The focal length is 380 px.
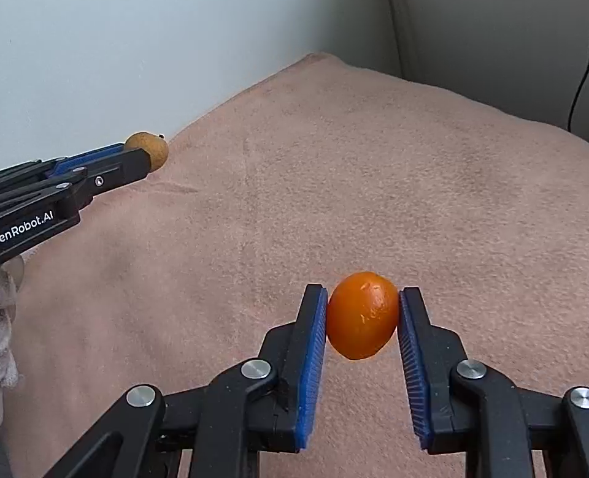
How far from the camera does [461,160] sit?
0.226 metres

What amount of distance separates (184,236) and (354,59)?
1.061 ft

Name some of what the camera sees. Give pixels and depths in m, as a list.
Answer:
- brown fruit (148, 146): 0.216 m
- small orange kumquat (363, 322): 0.112 m

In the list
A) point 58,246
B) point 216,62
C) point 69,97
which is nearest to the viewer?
point 69,97

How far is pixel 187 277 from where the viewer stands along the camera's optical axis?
0.239 meters

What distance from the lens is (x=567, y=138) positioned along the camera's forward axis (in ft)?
0.672

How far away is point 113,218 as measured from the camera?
1.023 ft

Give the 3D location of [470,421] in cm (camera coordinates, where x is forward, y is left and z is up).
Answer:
(6.5, -3.4, -3.9)

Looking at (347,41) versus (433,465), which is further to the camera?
(347,41)

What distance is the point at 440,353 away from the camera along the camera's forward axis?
8.5 cm

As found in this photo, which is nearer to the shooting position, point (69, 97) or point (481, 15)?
point (69, 97)

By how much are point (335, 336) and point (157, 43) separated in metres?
0.305

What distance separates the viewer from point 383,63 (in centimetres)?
46.9

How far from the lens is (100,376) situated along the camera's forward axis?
20.8 cm

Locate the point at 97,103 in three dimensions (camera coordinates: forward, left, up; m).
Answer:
(0.289, 0.180, 0.113)

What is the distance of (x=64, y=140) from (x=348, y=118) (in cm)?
25.4

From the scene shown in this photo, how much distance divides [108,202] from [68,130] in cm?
7.8

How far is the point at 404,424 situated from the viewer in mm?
144
